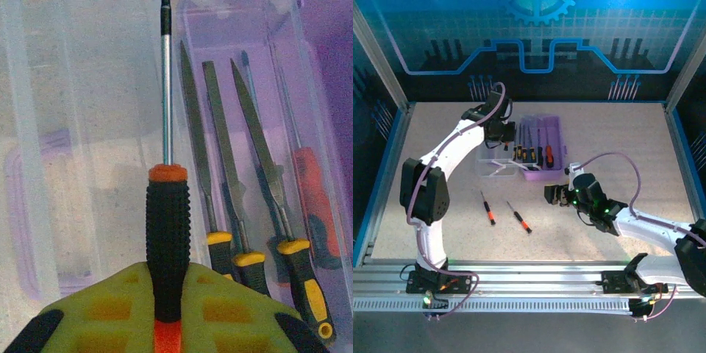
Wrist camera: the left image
Prompt: In this picture, how far from the camera is the black-handled screwdriver at (168,229) (inches)?
Response: 3.1 inches

Prompt: From the camera, how far is the surface at (72,33) (inches)?
Response: 9.3 inches

Prompt: From the camera's point of view, is the surface at (62,191) or the surface at (318,291) farther away?
Response: The surface at (62,191)

